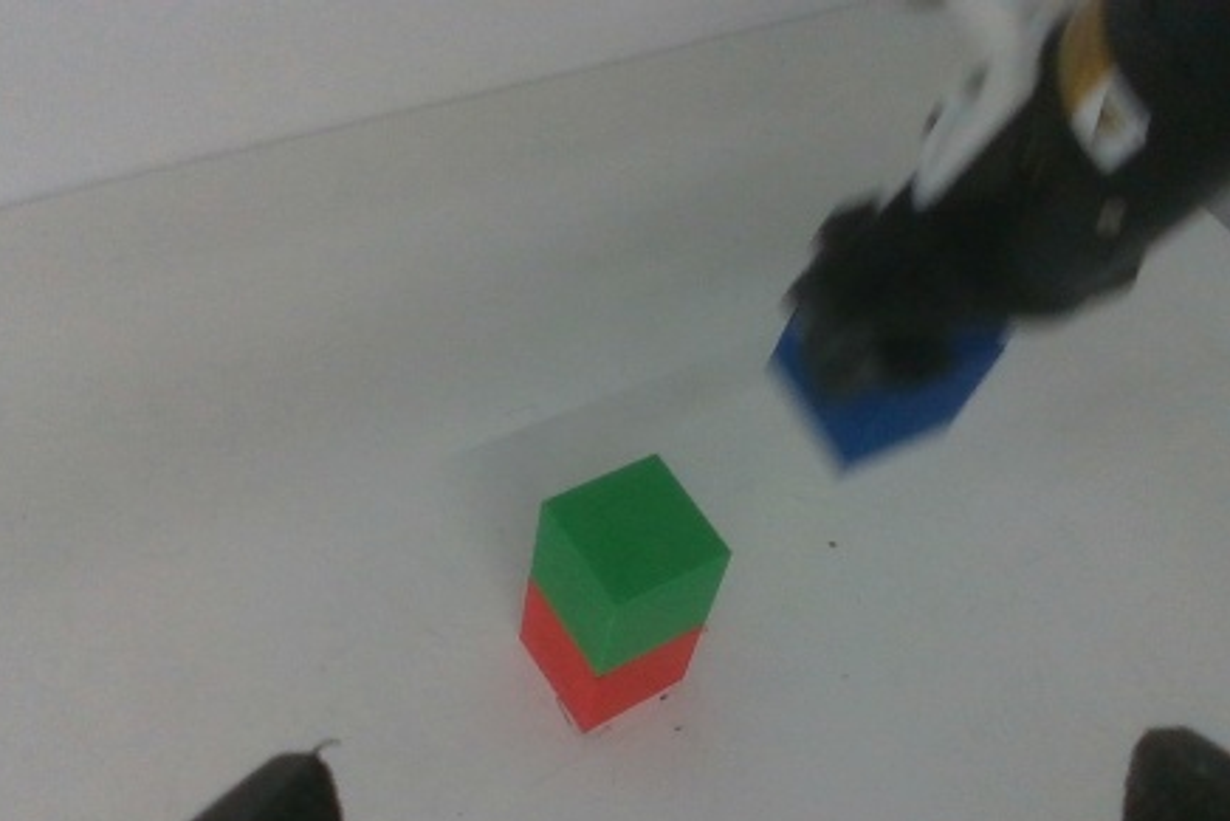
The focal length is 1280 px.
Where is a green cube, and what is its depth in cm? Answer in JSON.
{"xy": [630, 551], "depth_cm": 44.3}
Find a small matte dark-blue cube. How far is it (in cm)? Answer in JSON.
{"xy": [875, 418], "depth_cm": 38.3}
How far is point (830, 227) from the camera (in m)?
0.354
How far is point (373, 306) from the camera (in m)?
0.642
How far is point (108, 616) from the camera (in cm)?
50.7
